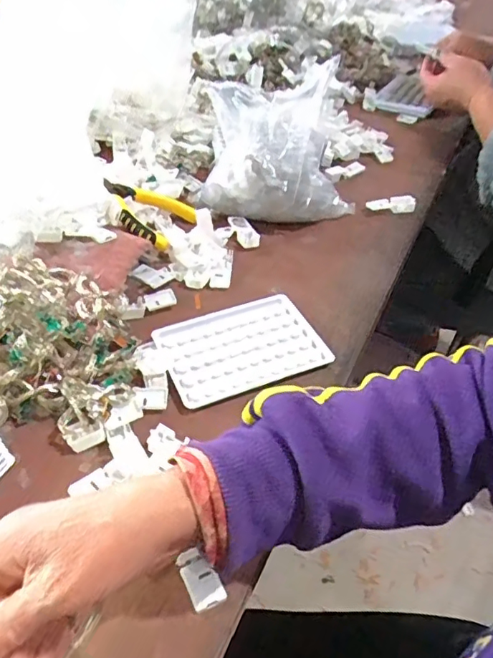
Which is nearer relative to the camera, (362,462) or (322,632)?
(362,462)

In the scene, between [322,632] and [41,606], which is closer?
[41,606]

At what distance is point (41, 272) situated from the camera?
0.465 meters

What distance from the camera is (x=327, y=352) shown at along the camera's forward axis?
1.499 feet

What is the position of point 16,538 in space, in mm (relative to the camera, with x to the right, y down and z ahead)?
(-103, 94, 242)

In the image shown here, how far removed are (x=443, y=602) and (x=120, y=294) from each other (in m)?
0.892

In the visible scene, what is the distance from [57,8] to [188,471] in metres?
0.782

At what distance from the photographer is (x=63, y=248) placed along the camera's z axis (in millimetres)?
496

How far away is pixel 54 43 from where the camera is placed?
79.7cm

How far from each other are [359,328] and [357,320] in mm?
11

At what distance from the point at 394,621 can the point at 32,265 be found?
459mm

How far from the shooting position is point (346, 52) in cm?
100.8

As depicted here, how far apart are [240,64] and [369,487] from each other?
2.495 feet

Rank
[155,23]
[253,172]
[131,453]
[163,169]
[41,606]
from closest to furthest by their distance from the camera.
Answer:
1. [41,606]
2. [131,453]
3. [253,172]
4. [163,169]
5. [155,23]

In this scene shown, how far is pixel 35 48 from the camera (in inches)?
31.77

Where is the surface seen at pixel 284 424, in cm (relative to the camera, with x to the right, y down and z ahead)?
(2.1, 5.2, 29.3)

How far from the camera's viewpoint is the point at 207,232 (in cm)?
55.5

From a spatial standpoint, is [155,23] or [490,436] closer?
[490,436]

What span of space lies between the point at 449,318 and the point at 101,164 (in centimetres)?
57.7

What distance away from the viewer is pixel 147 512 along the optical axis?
0.251 m

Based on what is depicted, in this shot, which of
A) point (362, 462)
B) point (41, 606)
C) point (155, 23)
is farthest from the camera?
point (155, 23)

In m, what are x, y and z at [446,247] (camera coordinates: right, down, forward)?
(0.285, -0.117, 0.777)

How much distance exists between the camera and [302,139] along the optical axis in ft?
1.971
